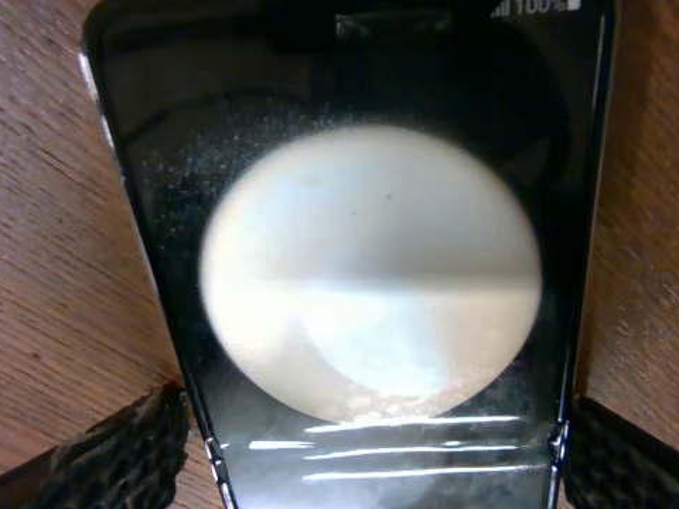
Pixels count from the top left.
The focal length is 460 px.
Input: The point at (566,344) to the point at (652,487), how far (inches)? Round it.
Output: 1 in.
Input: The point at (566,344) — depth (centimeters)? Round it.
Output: 8 cm.
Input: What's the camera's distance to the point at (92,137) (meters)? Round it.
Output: 0.08 m.
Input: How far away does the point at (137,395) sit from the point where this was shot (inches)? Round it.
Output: 4 in.
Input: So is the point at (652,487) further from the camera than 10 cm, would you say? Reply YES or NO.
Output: NO.
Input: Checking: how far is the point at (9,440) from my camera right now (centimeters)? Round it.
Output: 11 cm.
